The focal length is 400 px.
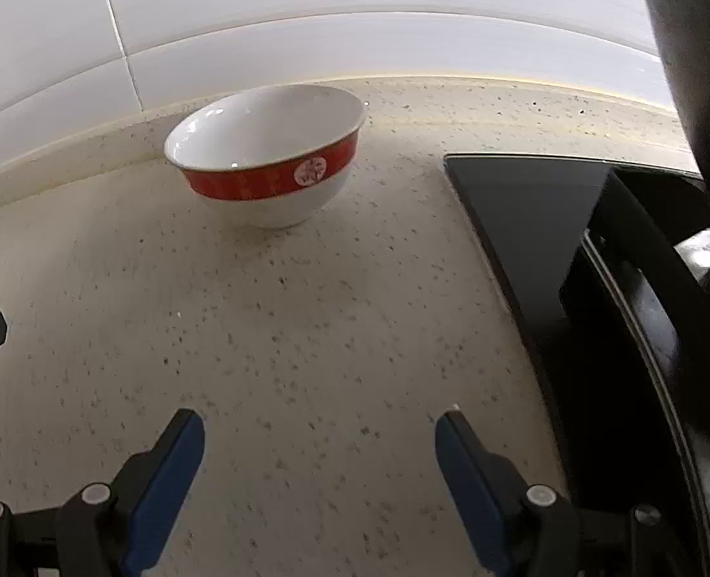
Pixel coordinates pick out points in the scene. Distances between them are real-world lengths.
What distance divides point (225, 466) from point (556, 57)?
1.094ft

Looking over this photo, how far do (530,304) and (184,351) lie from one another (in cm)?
14.8

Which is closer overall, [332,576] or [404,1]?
[332,576]

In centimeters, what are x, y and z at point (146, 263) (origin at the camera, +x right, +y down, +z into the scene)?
(-10.8, -1.5, 18.8)

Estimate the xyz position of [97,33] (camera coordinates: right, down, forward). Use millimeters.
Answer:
(-171, -185, 193)

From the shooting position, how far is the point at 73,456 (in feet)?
0.380

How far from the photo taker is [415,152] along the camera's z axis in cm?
25.5

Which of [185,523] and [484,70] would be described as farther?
[484,70]

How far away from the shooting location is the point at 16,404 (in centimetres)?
13.1

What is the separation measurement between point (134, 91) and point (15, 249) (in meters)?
0.145

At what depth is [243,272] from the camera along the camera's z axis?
0.596ft

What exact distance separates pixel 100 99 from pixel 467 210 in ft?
0.878

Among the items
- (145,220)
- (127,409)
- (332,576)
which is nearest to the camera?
(332,576)

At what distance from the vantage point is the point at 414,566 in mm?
98

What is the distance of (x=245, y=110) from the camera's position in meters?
0.216

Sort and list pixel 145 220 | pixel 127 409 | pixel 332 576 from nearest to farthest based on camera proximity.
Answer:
pixel 332 576 → pixel 127 409 → pixel 145 220

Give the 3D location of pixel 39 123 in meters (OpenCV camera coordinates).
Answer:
(-0.246, -0.142, 0.226)

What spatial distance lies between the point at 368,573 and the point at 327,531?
0.019 metres

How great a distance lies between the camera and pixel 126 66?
21.7 cm

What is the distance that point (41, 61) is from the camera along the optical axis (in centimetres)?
19.1

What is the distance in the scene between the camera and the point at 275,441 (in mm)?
126

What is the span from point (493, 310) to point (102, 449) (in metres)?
0.169

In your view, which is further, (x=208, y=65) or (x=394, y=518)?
(x=208, y=65)
